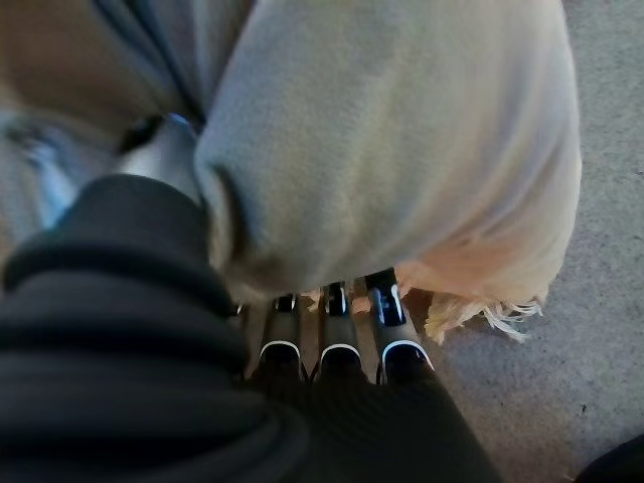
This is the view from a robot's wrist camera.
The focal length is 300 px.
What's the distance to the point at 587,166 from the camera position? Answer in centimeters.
26.8 cm
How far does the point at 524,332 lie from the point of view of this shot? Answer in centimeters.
27.5 cm
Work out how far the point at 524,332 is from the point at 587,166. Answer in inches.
6.3 in
